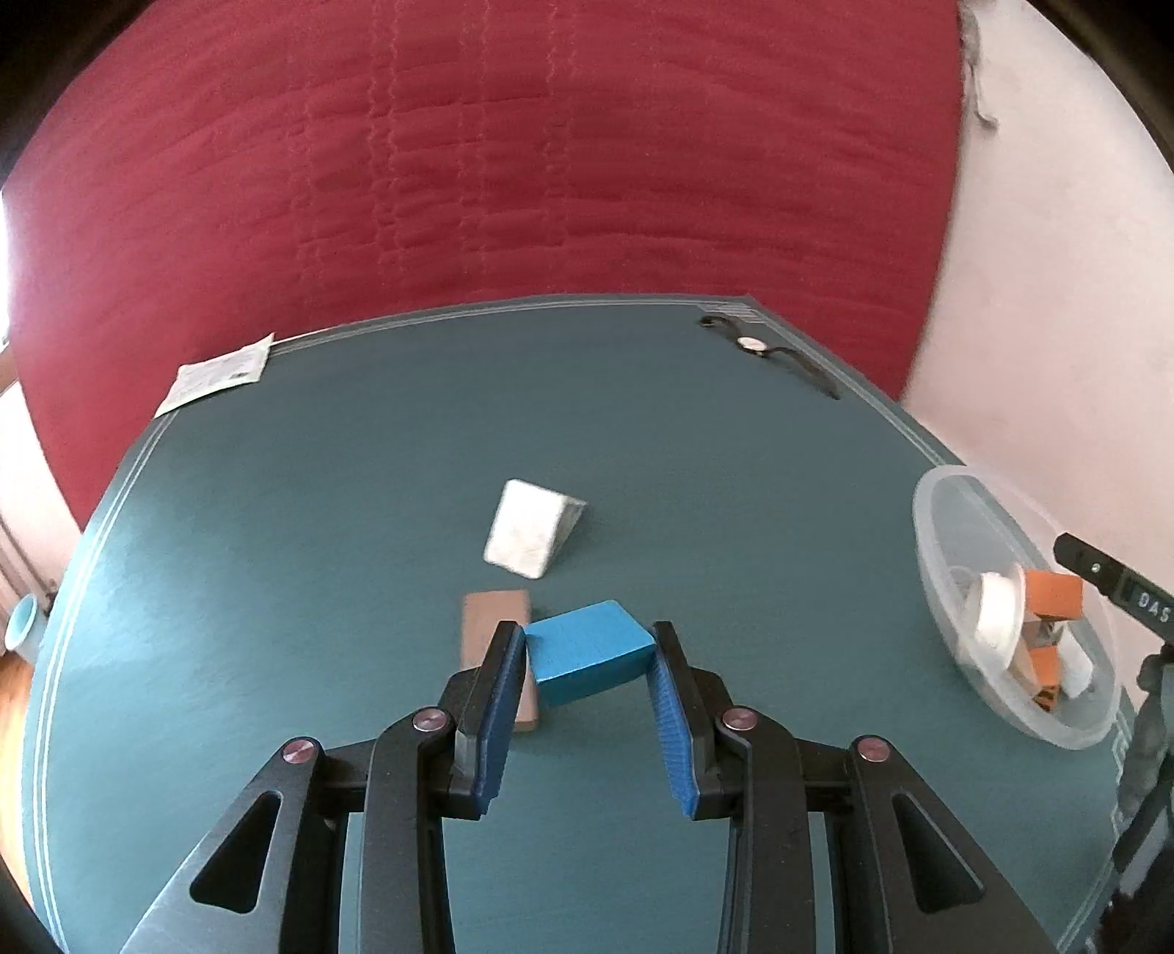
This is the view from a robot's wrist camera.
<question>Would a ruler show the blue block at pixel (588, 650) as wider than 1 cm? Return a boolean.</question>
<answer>True</answer>
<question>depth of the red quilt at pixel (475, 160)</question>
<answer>37.3 cm</answer>
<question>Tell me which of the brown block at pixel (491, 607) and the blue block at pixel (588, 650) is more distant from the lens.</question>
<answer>The brown block</answer>
